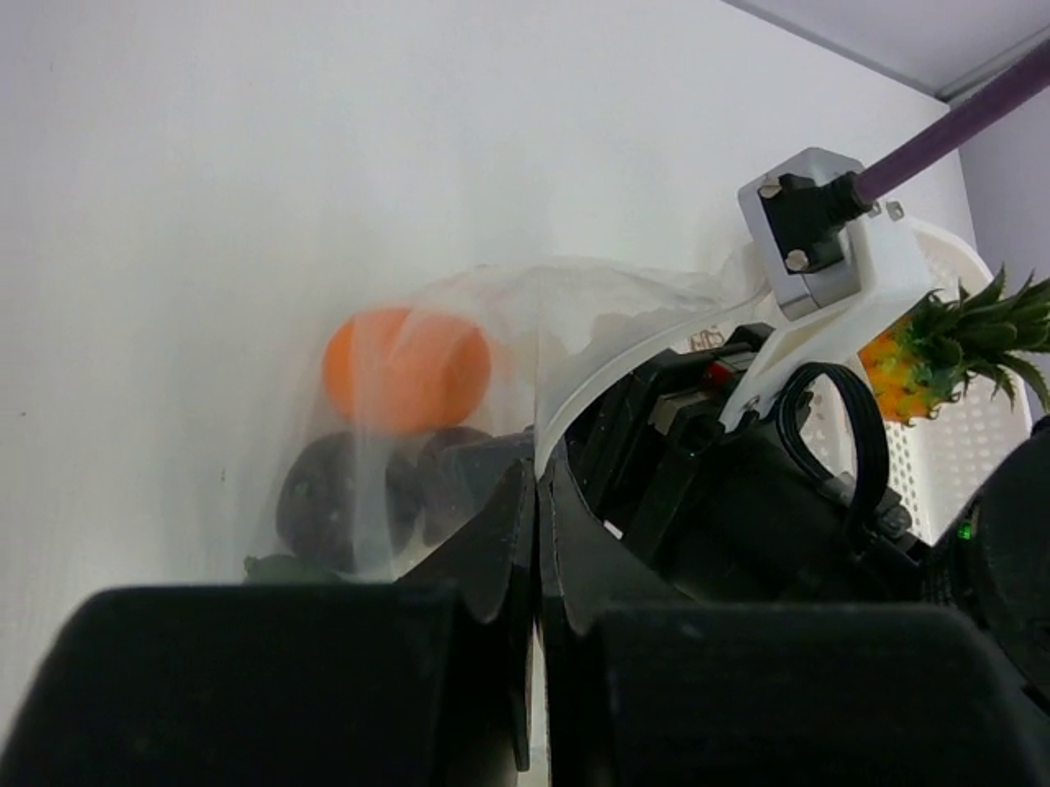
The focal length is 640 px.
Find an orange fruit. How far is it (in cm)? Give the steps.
Location: (406, 369)
Opposite edges: (407, 309), (407, 433)
Size in pixels = 433 − 309 = 124 px
True size ≈ 7.1 cm
Distance from the camera = focal length × true size ÷ size in pixels = 640 × 7.1 ÷ 124 = 36.6 cm
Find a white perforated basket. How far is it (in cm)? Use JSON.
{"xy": [942, 458], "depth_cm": 55.9}
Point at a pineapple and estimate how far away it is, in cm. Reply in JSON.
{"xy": [924, 361], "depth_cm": 42.5}
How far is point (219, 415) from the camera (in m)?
0.315
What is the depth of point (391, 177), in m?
0.385
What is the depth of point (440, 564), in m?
0.086
